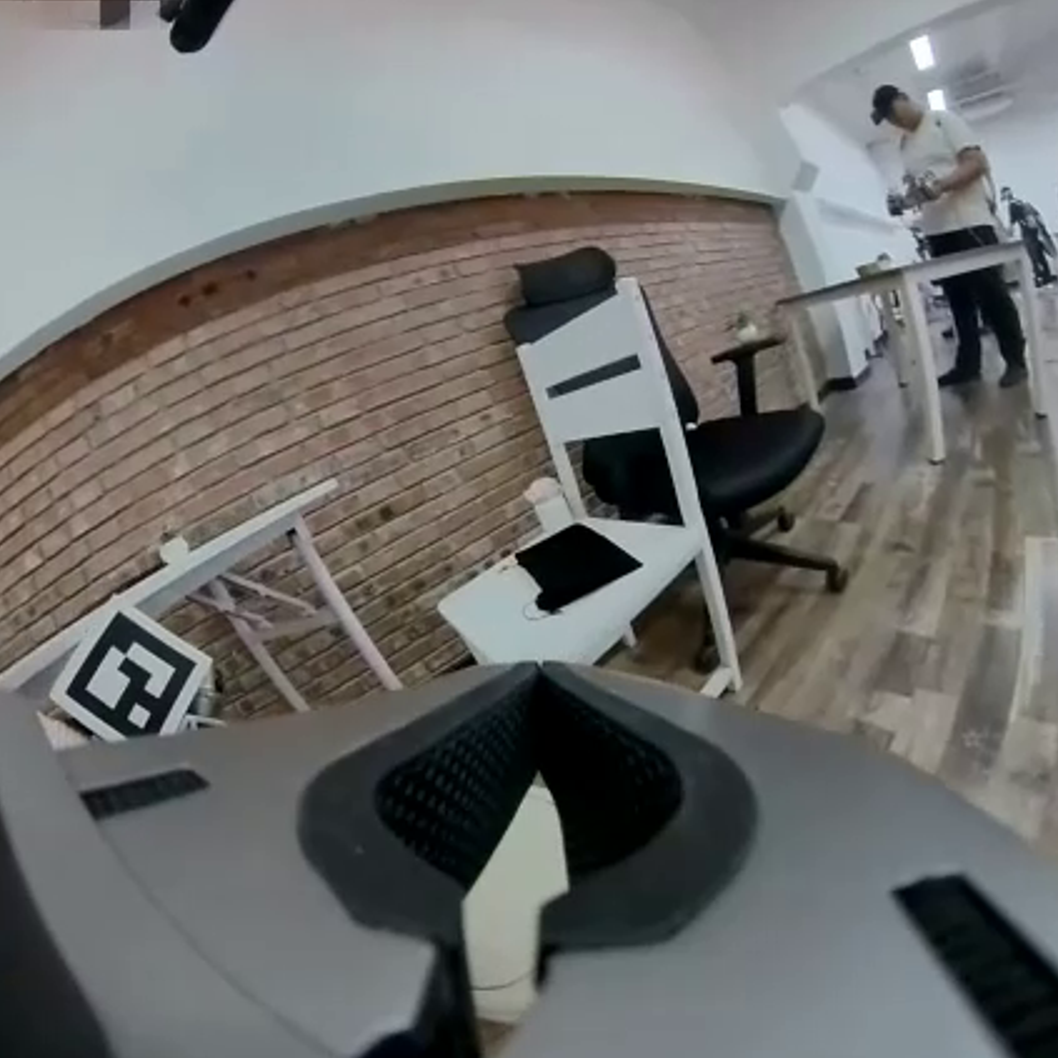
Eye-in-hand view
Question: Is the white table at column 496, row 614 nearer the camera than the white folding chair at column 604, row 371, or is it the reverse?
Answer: Closer: the white table

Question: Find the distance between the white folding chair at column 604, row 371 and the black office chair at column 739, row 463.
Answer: Close to 34.9 cm.

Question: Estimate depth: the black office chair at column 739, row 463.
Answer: Roughly 75.6 cm.

